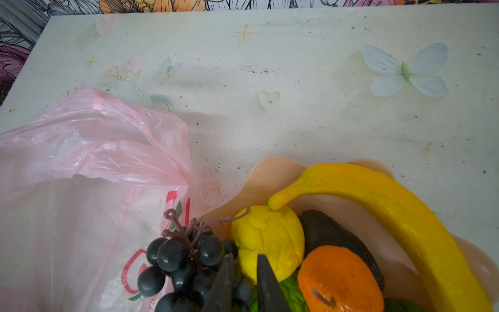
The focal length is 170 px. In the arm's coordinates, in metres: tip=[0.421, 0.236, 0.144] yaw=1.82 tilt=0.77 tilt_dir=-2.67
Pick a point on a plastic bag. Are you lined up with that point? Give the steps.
Plastic bag: pixel (96, 170)
Going straight down, the gripper lands at: (254, 250)
Offset right in the image ≈ -0.144 m
Offset up in the image ≈ 0.063 m
Image right, in the arm's axes = (cos(yaw), sin(yaw)) = (cos(1.82), sin(1.82)) = (-0.247, 0.969)
Image up, in the arm's axes = (-sin(yaw), cos(yaw)) = (-0.969, -0.247)
Move = offset right · image right + offset up · image up = -0.144 · (-0.247, 0.969) + 0.063 · (-0.969, -0.247) = (-0.025, -0.155) m
Target = tip + move = (0.421, 0.236) + (-0.025, -0.155) = (0.396, 0.081) m
Length of the move = √((-0.025)² + (-0.155)²) = 0.157 m
Lined up (within 0.02 m)? 0.157 ≥ 0.02, so no
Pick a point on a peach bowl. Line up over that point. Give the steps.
Peach bowl: pixel (276, 171)
Going straight down, the gripper lands at: (254, 250)
Offset right in the image ≈ 0.020 m
Offset up in the image ≈ 0.065 m
Image right, in the arm's axes = (cos(yaw), sin(yaw)) = (cos(1.82), sin(1.82)) = (-0.247, 0.969)
Image up, in the arm's axes = (-sin(yaw), cos(yaw)) = (-0.969, -0.247)
Move = offset right · image right + offset up · image up = 0.020 · (-0.247, 0.969) + 0.065 · (-0.969, -0.247) = (-0.068, 0.003) m
Target = tip + move = (0.421, 0.236) + (-0.068, 0.003) = (0.353, 0.239) m
Length of the move = √((-0.068)² + 0.003²) = 0.068 m
Lined up before moving (within 0.02 m)? 0.068 ≥ 0.02, so no
